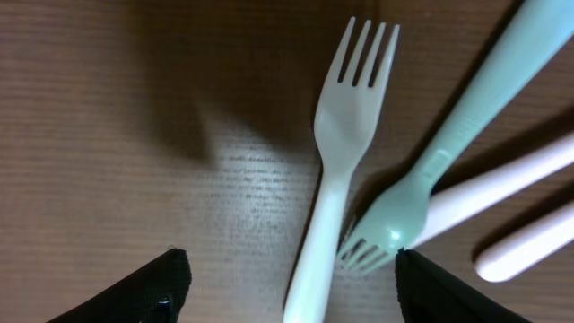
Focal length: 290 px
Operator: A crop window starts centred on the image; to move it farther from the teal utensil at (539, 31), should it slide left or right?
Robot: Left.
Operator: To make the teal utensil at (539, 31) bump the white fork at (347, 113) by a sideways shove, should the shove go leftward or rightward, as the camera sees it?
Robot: Leftward.
